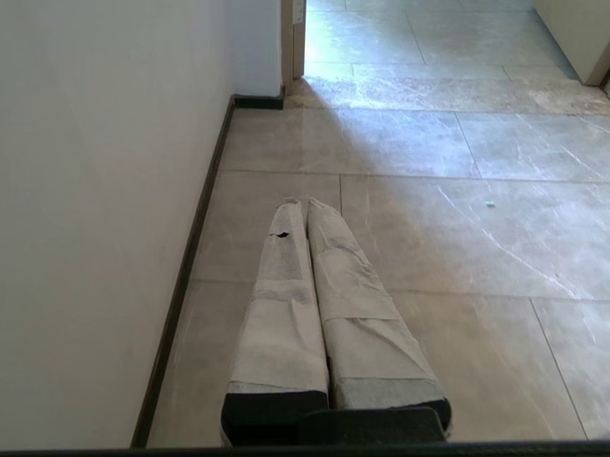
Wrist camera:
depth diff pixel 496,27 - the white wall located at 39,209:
65.7 in.
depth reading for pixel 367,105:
60.1 in.
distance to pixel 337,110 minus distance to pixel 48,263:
42.3 in.
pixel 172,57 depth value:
31.7 in.
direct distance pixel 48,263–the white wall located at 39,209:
2.4 in.
